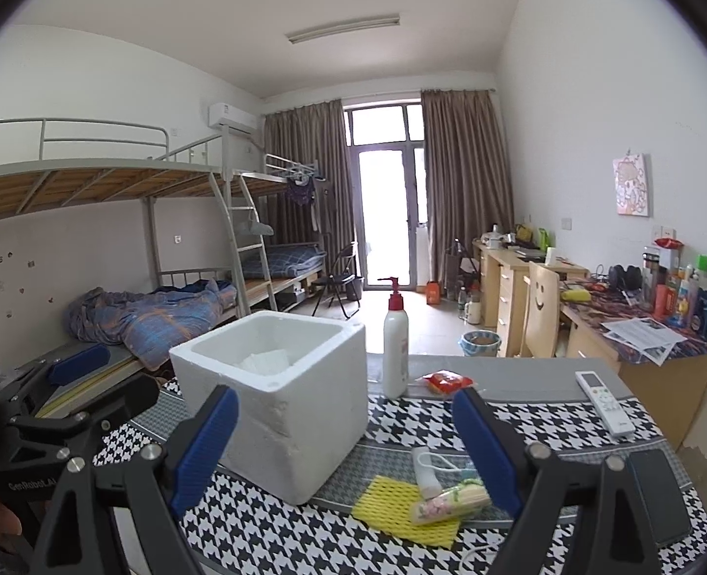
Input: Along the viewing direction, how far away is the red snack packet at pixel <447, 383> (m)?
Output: 0.461 m
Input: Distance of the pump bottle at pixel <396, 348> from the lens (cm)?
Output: 45.3 cm
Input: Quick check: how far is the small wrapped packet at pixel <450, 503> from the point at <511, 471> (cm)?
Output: 21.8 cm
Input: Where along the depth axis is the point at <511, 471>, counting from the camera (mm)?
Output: 64 mm
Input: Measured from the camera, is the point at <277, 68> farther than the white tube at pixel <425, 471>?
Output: Yes
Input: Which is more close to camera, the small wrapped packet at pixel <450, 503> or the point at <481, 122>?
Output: The small wrapped packet at pixel <450, 503>
